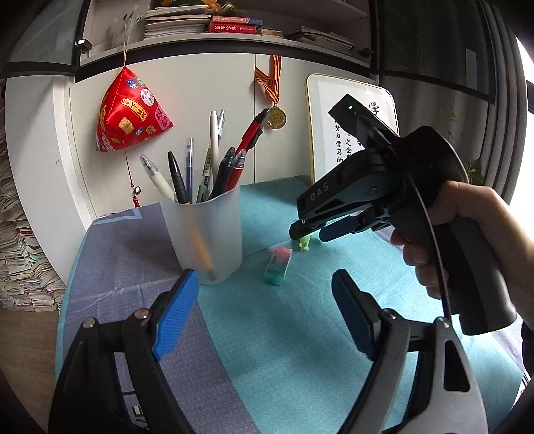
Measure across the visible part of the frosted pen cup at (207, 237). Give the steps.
Real size ≈ 6.9 cm
Edges: (172, 245), (241, 231)
Size in pixels = √((241 - 172)² + (245 - 231)²) = 70 px
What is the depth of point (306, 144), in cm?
64.9
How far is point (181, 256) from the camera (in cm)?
18.6
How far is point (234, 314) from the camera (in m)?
0.168
